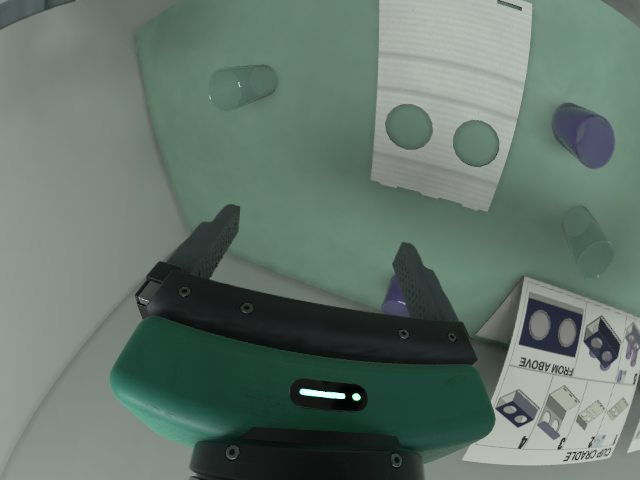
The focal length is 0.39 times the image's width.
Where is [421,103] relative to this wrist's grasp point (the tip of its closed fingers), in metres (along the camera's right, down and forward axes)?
(0.115, -0.153, 0.071)

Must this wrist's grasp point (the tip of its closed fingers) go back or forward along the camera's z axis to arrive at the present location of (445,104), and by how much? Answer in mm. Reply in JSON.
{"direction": "forward", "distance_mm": 58}

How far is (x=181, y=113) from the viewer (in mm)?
406

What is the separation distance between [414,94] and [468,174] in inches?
4.59

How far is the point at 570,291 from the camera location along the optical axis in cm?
25.7

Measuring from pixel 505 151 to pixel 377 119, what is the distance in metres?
0.161

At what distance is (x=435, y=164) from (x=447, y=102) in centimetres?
8.0

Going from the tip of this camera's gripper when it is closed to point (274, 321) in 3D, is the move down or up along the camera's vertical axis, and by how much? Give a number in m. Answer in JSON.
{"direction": "down", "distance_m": 0.026}

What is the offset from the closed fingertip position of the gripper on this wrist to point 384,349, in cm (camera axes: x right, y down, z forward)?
(1.9, 3.5, -9.8)

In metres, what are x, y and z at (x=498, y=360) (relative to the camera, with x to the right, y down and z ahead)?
(0.383, 0.258, 0.388)

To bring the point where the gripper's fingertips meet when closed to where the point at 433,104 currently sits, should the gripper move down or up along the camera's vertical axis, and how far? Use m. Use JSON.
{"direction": "up", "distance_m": 0.150}

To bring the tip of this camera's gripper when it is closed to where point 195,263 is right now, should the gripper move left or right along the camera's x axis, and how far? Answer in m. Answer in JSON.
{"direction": "left", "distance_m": 0.055}

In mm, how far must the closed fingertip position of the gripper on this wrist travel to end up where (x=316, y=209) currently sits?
253

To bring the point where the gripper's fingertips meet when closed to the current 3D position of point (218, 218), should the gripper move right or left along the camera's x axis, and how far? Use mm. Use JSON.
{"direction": "left", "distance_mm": 59}

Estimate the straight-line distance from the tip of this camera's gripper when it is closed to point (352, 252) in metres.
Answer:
0.281

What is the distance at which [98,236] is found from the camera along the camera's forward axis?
42.7cm

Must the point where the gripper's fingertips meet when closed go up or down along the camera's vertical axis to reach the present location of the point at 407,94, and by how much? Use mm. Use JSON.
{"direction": "up", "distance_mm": 164}

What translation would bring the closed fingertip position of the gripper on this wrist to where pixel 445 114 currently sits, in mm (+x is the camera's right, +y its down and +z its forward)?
(142, -140, 65)

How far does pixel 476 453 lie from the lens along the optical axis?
0.215m

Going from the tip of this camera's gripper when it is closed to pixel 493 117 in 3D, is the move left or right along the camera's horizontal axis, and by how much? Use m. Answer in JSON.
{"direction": "right", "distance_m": 0.192}
